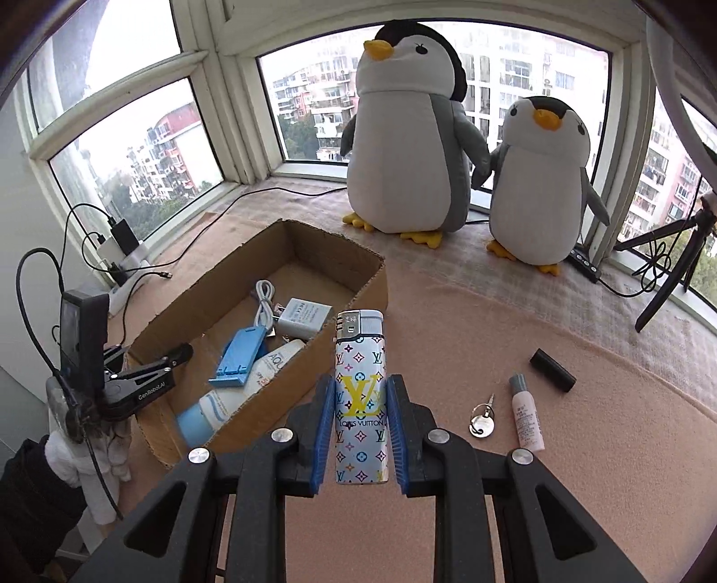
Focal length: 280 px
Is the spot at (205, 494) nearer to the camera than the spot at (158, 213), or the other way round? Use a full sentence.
Of the spot at (158, 213) and the spot at (205, 494), nearest the camera position is the spot at (205, 494).
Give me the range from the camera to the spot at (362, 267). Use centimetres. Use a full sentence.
The estimated depth of the spot at (362, 267) from the camera is 27.8 centimeters.
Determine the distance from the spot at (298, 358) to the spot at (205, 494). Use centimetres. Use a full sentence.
The estimated distance from the spot at (205, 494) to the spot at (298, 358) is 14.5 centimeters.
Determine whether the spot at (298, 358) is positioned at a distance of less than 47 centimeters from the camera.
Yep.
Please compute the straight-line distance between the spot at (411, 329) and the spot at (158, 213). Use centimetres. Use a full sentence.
Between the spot at (411, 329) and the spot at (158, 213), the distance is 59.7 centimeters.
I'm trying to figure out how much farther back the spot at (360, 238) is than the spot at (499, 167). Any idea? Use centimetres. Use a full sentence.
With the spot at (499, 167) set to zero depth, the spot at (360, 238) sits at 11.9 centimeters.
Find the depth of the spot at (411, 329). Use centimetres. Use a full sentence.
From the viewpoint of this photo, the spot at (411, 329) is 27.4 centimeters away.
